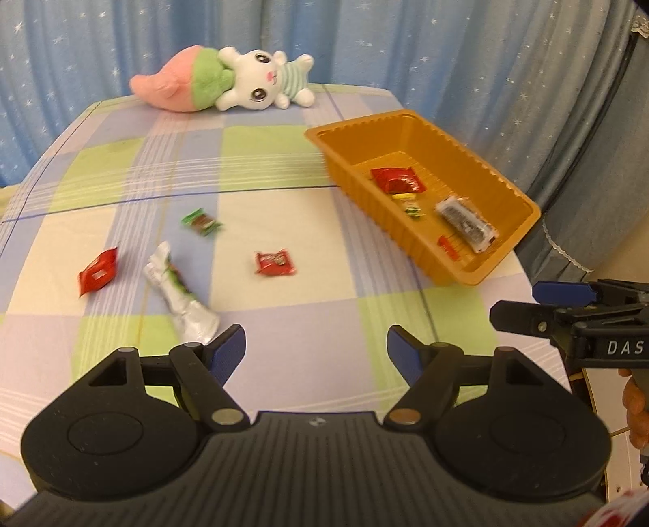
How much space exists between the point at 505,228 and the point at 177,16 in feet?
2.79

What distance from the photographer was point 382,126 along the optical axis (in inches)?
16.67

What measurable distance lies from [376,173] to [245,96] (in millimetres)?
293

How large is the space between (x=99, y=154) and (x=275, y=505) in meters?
0.58

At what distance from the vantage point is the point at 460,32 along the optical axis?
2.051 ft

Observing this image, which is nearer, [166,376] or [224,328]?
[166,376]

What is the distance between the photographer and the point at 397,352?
120mm

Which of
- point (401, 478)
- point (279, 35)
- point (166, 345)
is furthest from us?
point (279, 35)

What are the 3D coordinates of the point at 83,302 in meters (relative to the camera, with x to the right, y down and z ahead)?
(-0.256, 0.050, 0.257)

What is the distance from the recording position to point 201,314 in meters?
0.25

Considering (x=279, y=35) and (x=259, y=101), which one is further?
(x=279, y=35)

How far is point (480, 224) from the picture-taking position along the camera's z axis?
352mm

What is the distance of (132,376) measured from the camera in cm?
7.0

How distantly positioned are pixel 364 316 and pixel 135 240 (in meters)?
0.28

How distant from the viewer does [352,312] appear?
0.29m

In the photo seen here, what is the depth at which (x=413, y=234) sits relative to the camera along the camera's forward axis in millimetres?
276

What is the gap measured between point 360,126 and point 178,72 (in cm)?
33.8

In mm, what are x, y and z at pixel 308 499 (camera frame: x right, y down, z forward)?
(-1, 40, 38)

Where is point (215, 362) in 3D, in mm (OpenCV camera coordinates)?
(-36, 37, 99)

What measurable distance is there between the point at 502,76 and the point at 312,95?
69.8cm

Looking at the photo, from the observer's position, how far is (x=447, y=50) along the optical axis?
678mm

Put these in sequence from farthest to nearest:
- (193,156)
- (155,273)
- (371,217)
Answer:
1. (193,156)
2. (371,217)
3. (155,273)

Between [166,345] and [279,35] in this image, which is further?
[279,35]
